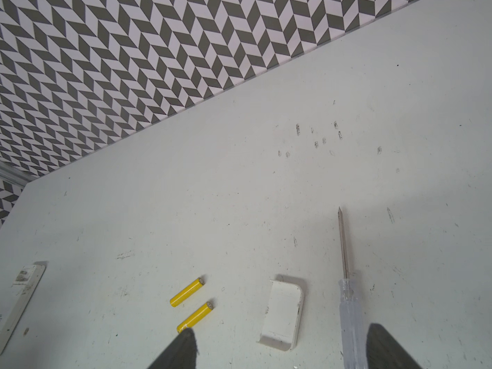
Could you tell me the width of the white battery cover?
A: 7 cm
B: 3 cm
B

